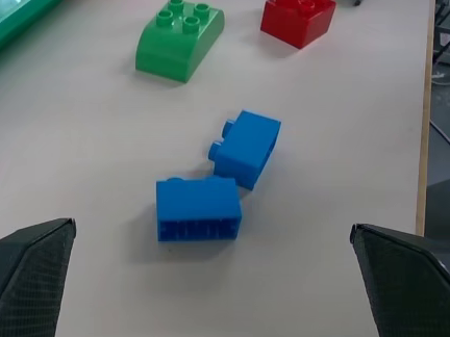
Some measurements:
Q: Hey, which is nearer the camera, the blue block at (198, 210) or the small green block at (177, 39)? Format: JSON
A: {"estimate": "blue block"}
Q: How far does the blue block at (198, 210) sit from the small green block at (177, 39) in inches? A rough figure will do. Format: JSON
A: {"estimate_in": 5}
